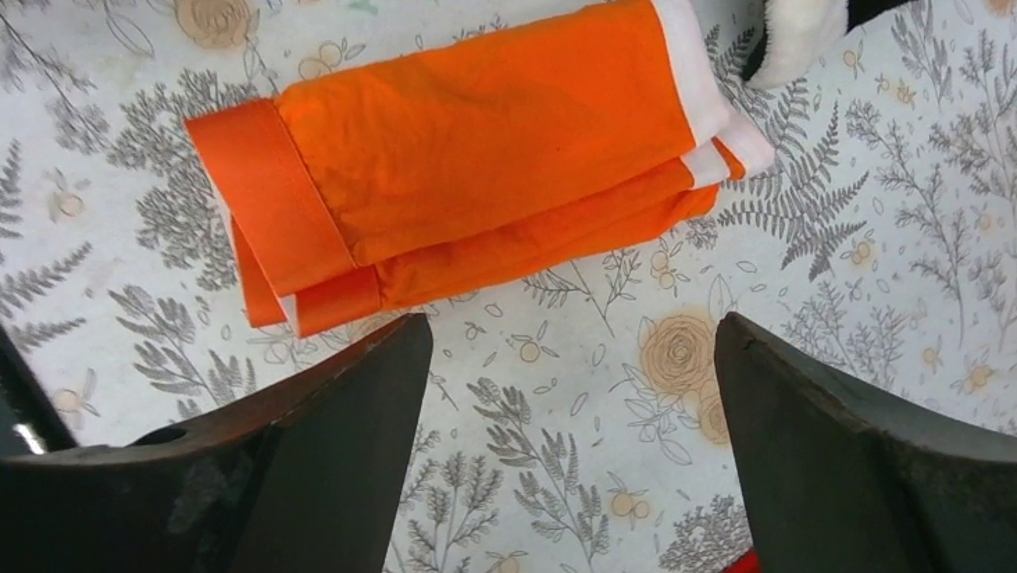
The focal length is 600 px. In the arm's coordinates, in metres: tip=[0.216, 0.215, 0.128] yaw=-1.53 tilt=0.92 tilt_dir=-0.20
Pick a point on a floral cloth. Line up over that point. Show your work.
Floral cloth: at (171, 9)
Where the gripper would land: (488, 291)
Error right in the picture ≈ -0.125 m
Error up in the picture ≈ 0.112 m
Picture right, in the arm's axes = (cos(yaw), sin(yaw)) = (cos(-1.53), sin(-1.53)) = (0.041, -0.999)
Picture up, in the arm's axes = (-sin(yaw), cos(yaw)) = (0.999, 0.041)
Move = error right × picture right + error up × picture up = -0.125 × (0.041, -0.999) + 0.112 × (0.999, 0.041) = (0.107, 0.129) m
Target = tip + move = (0.216, 0.215) + (0.107, 0.129) = (0.323, 0.344) m
Length of the move = √(0.107² + 0.129²) = 0.168 m
Already lined up (within 0.02 m)? 0.168 ≥ 0.02, so no
